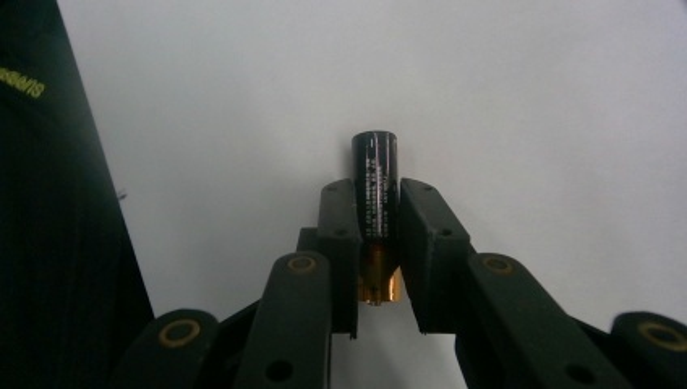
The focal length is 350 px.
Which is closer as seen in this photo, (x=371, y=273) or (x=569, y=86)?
(x=371, y=273)

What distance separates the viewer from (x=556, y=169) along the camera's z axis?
0.378 feet

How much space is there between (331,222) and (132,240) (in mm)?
78

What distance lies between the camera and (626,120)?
0.117 meters

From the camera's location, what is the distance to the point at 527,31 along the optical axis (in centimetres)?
12.3

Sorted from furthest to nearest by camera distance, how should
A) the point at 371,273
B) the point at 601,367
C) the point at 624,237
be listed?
the point at 624,237 > the point at 371,273 > the point at 601,367

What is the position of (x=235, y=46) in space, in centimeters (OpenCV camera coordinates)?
(-3.8, -5.3, 12.5)

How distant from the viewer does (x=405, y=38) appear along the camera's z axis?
12.4cm

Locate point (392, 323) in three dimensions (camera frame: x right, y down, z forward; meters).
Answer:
(0.016, 0.040, 0.110)

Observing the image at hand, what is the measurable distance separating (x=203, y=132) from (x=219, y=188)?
0.021m

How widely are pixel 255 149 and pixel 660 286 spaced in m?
0.136

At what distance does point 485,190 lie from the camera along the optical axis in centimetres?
11.5

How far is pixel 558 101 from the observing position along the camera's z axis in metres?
0.119

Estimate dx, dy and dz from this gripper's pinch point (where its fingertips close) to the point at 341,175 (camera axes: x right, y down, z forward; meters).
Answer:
(-0.009, -0.013, 0.005)

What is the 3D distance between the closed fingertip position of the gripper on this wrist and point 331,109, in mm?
39

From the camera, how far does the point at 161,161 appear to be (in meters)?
0.120

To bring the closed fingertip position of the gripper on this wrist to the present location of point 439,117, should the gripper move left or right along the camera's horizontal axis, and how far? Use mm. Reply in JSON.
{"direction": "right", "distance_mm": 24}

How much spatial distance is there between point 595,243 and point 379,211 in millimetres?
75

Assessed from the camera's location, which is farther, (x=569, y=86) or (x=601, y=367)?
(x=569, y=86)

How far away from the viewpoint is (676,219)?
11.1 cm

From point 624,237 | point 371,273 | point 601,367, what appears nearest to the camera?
point 601,367

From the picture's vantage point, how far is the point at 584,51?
121 mm

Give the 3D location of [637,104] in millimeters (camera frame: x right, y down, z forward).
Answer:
(99, -30, 118)

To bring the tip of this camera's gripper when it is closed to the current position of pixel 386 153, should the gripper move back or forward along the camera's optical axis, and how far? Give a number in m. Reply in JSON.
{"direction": "back", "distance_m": 0.022}

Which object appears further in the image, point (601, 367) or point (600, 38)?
point (600, 38)

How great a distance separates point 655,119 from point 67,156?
0.253 metres

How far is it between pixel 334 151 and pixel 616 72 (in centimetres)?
10.0
